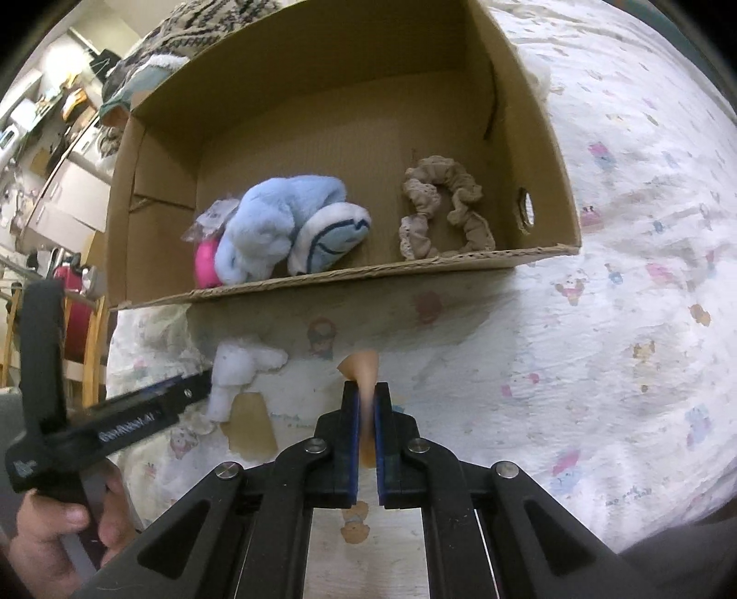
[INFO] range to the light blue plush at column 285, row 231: 14.4 cm
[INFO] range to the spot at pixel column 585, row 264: 14.3 cm
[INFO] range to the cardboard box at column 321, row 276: 9.9 cm
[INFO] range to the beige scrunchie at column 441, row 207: 16.9 cm
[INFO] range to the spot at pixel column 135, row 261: 17.0 cm
